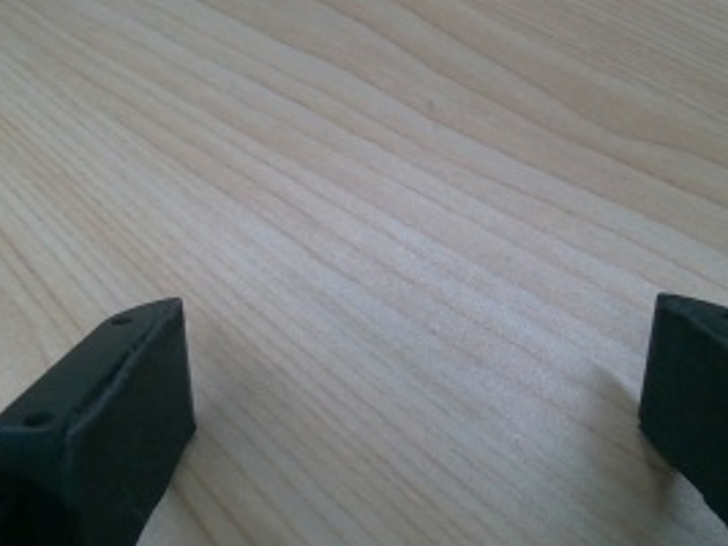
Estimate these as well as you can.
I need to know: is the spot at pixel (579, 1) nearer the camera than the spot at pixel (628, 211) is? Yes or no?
no

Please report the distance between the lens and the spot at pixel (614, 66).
0.149 meters

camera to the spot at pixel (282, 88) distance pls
0.145 meters

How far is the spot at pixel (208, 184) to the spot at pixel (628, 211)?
0.091 meters

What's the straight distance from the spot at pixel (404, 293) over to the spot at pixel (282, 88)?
0.063 meters

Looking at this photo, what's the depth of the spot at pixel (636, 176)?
0.131 meters

